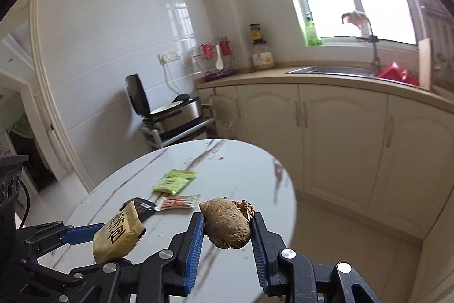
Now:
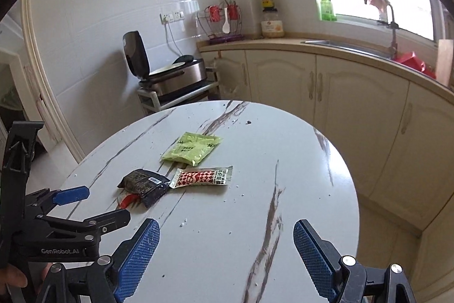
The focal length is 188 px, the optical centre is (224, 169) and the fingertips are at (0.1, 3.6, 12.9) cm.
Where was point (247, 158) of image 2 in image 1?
[214, 187]
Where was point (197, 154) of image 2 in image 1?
[177, 185]
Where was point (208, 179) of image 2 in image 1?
[181, 204]
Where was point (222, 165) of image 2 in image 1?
[193, 193]
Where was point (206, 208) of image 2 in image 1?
[177, 224]
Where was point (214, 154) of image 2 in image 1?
[190, 186]
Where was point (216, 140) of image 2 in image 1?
[193, 175]
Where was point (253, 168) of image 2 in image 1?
[215, 195]
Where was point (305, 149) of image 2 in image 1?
[260, 178]
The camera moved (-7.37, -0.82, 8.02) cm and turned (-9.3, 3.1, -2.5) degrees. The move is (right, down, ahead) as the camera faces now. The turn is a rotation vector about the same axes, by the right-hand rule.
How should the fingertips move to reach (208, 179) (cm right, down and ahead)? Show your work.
Match in image 1: (181, 204)
Lens distortion: small
Without the rotation = (181, 204) rotated by (9.3, -3.1, 2.5) degrees = (170, 171)
Shift in x = 170 - 208 = -38 px
Pixels from centre = 170 - 224 = -54 px
Depth = (focal length · move right - pixels from centre · move ahead) / shift = (188 · (-7.37) - (-54) · 8.02) / (-38) = (-1385.56 - (-433.08)) / (-38) = -952.48 / (-38) = 25.1 cm
Right of the camera = (x - centre x) · depth / focal length = (208 - 224) · 25.1 / 188 = -2.1 cm
Down from the camera = (y - centre y) · depth / focal length = (179 - 169) · 25.1 / 188 = 1.3 cm
Offset = (right, down, depth) - fingertips = (-2.1, 1.3, 25.1) - (0.1, 3.6, 12.9) = (-2.2, -2.3, 12.2) cm
Between the fingers? no
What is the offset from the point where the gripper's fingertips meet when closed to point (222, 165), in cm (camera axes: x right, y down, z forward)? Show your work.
Match in image 1: (193, 193)
Lens distortion: small
Without the rotation = (193, 193) rotated by (9.3, -3.1, 2.5) degrees = (182, 161)
Shift in x = 182 - 222 = -40 px
Pixels from centre = 182 - 224 = -42 px
Depth = (focal length · move right - pixels from centre · move ahead) / shift = (188 · (-7.37) - (-42) · 8.02) / (-40) = (-1385.56 - (-336.84)) / (-40) = -1048.72 / (-40) = 26.2 cm
Right of the camera = (x - centre x) · depth / focal length = (222 - 224) · 26.2 / 188 = -0.3 cm
Down from the camera = (y - centre y) · depth / focal length = (165 - 169) · 26.2 / 188 = -0.6 cm
Offset = (right, down, depth) - fingertips = (-0.3, -0.6, 26.2) - (0.1, 3.6, 12.9) = (-0.4, -4.2, 13.3) cm
Between the fingers? no
